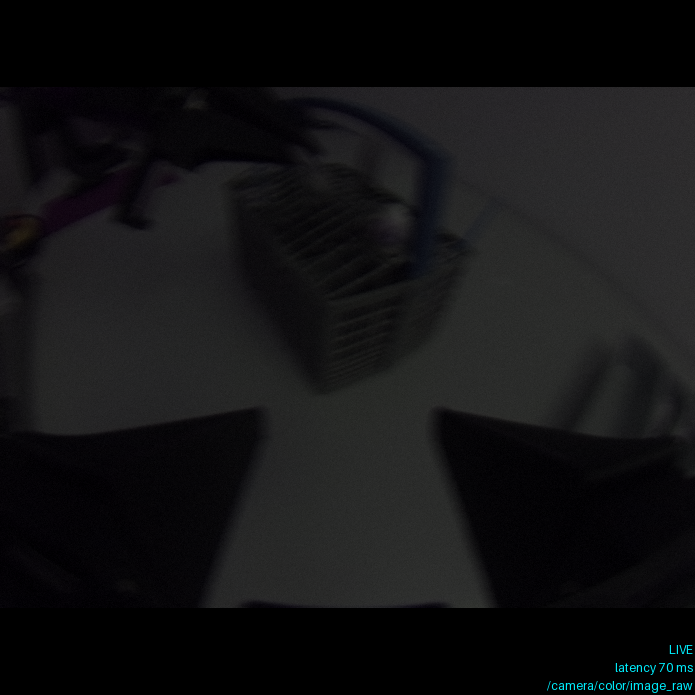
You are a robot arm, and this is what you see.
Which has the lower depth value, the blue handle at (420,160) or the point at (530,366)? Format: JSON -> {"answer": "blue handle at (420,160)"}
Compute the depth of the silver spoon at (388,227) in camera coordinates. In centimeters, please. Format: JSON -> {"answer_cm": 19.2}
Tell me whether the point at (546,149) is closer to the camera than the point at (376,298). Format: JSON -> {"answer": false}
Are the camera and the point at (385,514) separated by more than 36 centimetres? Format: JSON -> {"answer": false}
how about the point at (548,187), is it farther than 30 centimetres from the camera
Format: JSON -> {"answer": true}
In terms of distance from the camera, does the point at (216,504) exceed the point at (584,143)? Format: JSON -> {"answer": false}
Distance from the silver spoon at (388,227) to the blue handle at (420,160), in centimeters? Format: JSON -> {"answer_cm": 4.8}
